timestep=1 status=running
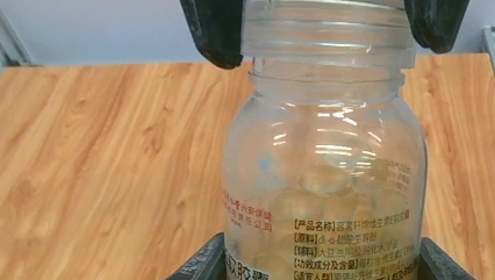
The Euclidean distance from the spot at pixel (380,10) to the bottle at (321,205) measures 4.1 centimeters.
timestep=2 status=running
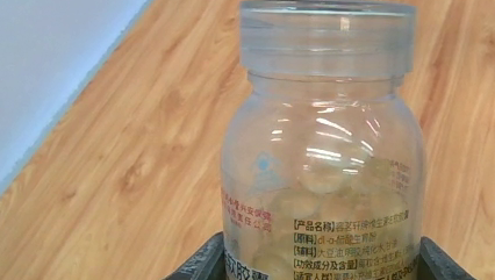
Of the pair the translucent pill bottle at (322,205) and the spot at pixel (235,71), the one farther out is the spot at pixel (235,71).
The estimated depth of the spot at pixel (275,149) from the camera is 10.2 centimeters.
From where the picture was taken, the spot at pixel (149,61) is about 71.4 centimeters away.
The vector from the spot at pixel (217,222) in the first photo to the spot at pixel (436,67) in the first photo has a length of 35.9 centimeters.
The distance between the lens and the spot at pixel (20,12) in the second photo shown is 66.2 centimeters.
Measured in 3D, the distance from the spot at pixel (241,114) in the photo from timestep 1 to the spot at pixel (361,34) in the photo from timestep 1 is 3.3 centimeters.
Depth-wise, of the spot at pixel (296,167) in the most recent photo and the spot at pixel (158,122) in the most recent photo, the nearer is the spot at pixel (296,167) in the most recent photo.
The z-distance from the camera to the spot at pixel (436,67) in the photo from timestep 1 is 65.6 centimeters.
